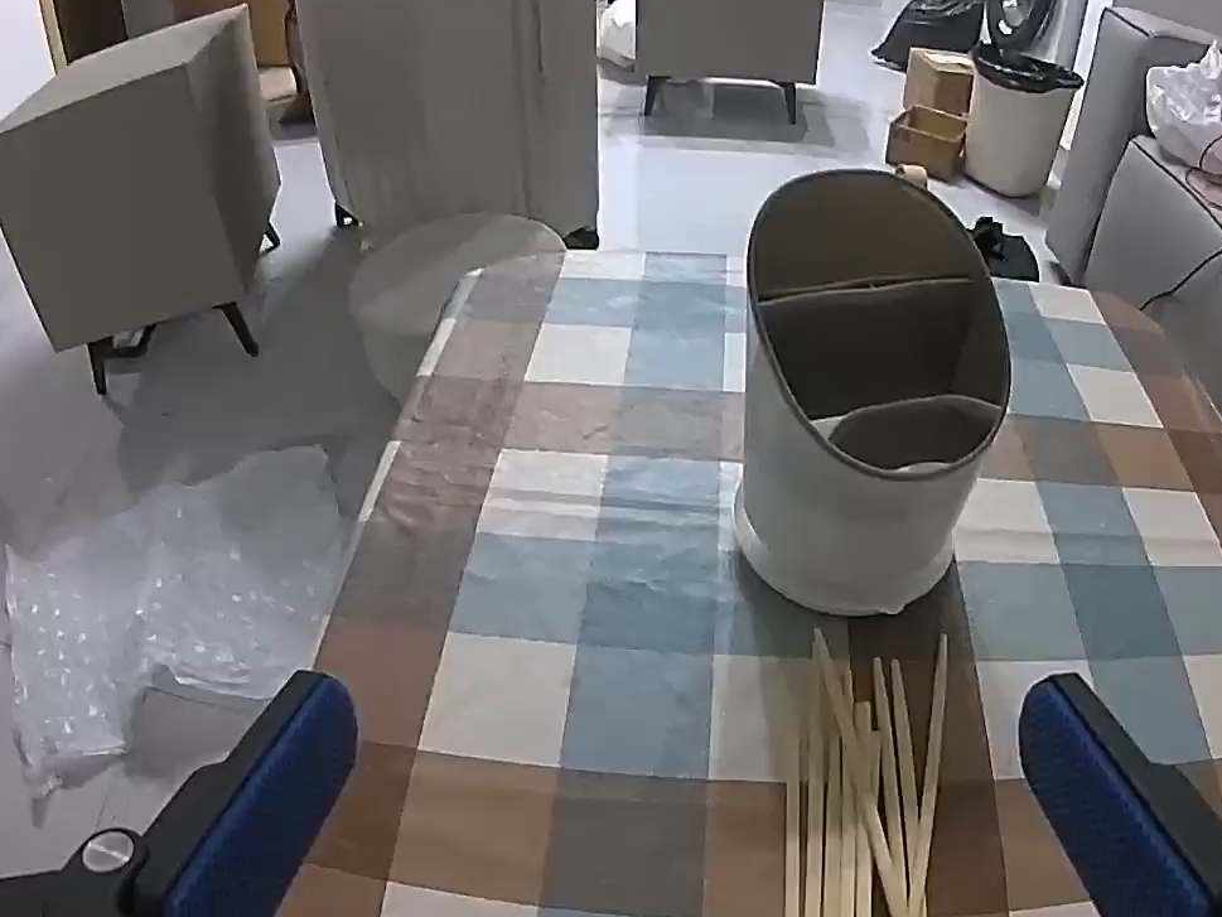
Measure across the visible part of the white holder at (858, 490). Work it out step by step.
True size ≈ 20.1 cm
Edge pixels: (863, 617), (887, 171)
Size in pixels = √((887 − 863)² + (617 − 171)²) = 447 px
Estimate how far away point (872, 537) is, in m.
0.318
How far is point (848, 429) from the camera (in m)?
0.299
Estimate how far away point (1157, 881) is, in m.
0.065
